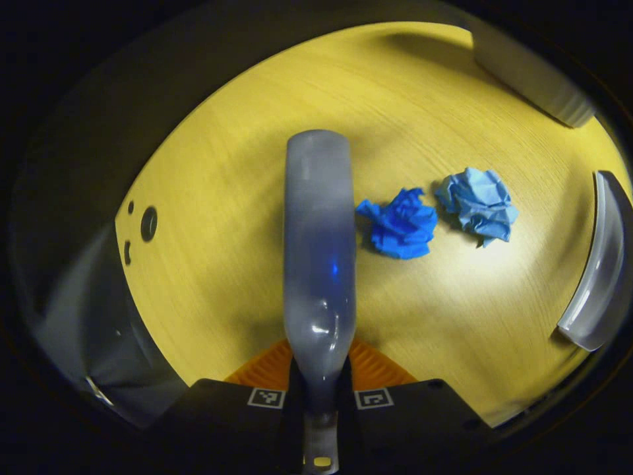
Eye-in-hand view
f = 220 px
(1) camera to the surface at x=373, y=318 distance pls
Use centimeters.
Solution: 13.8 cm
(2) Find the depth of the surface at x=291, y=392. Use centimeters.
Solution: 6.9 cm
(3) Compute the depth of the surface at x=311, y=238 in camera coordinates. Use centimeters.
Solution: 9.9 cm
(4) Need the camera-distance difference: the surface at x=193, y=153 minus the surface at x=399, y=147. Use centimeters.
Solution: 7.9 cm
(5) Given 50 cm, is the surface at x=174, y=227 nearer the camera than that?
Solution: yes
